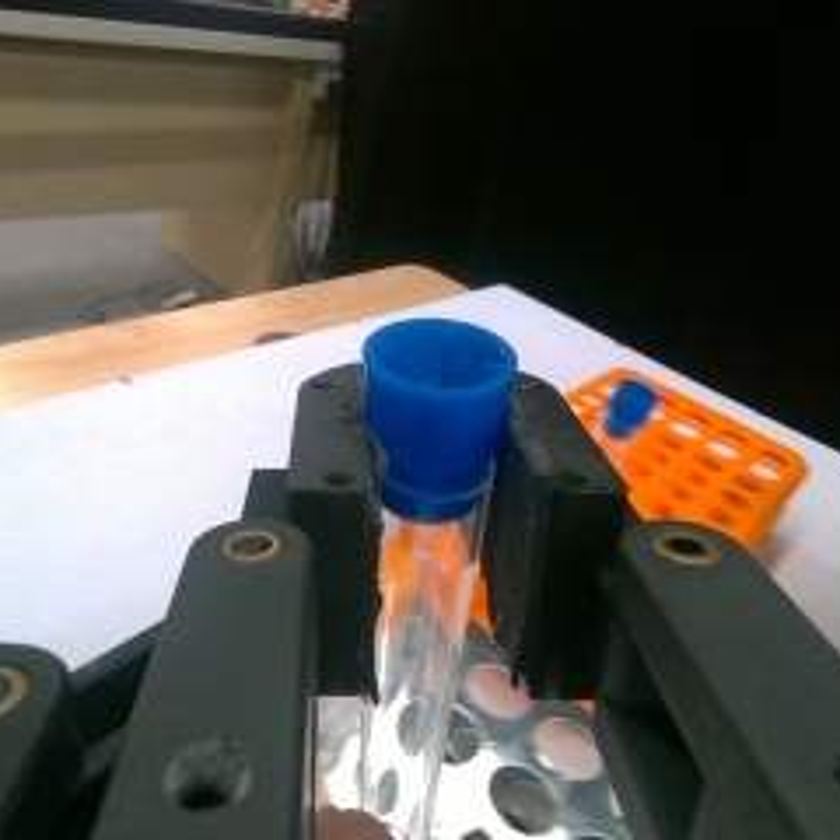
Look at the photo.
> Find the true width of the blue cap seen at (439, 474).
Approx. 1.8 centimeters
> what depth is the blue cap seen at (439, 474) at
Approx. 9.6 centimeters
